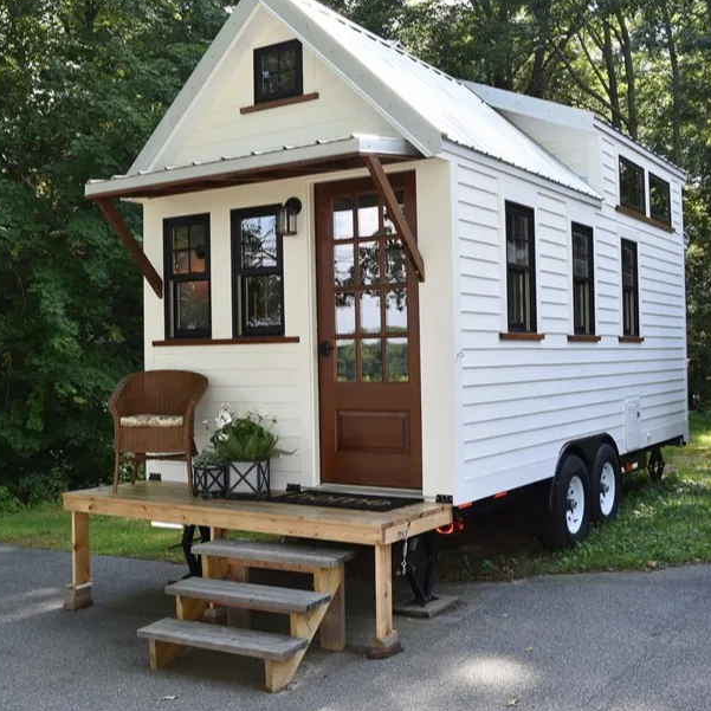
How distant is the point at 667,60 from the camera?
21888mm

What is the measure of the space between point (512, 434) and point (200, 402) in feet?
8.05

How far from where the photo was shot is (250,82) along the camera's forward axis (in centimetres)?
689

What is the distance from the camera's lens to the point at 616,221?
8.88 meters

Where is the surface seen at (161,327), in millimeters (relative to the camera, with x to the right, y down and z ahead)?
(-1613, -236, 7194)

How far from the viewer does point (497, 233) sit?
20.9 ft

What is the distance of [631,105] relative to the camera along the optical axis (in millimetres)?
20468

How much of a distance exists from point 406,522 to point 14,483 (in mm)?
9763

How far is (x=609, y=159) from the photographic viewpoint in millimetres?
8910

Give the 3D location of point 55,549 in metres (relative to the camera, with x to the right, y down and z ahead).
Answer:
(-2.96, 1.91, 8.53)

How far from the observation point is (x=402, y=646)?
200 inches

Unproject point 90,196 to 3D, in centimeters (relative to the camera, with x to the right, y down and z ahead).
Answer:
(-203, -122, 661)

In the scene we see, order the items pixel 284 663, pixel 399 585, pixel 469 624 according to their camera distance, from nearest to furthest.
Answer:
pixel 284 663 → pixel 469 624 → pixel 399 585

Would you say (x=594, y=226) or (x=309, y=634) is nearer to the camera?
(x=309, y=634)

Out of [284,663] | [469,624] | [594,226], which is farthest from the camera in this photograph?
[594,226]

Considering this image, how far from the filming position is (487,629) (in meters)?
5.37

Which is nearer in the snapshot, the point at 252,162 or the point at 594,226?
the point at 252,162

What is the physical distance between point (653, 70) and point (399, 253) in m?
19.2

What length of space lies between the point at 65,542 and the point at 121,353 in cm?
547

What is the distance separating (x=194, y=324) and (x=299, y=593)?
2.92 meters

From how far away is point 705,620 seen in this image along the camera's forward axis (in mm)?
5423

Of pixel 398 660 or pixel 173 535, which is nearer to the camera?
pixel 398 660

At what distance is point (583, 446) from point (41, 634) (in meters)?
4.67
